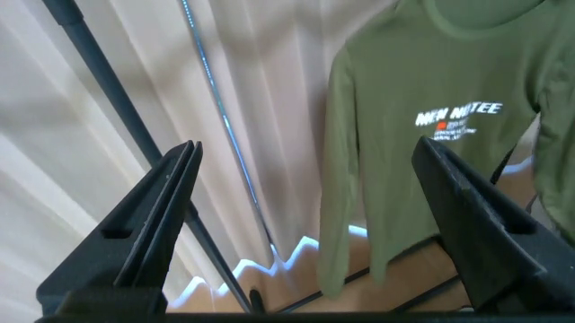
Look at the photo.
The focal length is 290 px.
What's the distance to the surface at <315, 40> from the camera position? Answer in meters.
It's roughly 0.557m from the lens.
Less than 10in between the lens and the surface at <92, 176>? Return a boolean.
False
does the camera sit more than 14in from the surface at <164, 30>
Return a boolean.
True
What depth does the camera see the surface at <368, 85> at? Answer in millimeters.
Maybe 439mm.
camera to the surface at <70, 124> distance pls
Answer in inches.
Approximately 20.3in.
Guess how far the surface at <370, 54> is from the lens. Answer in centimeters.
The depth is 40.7cm.
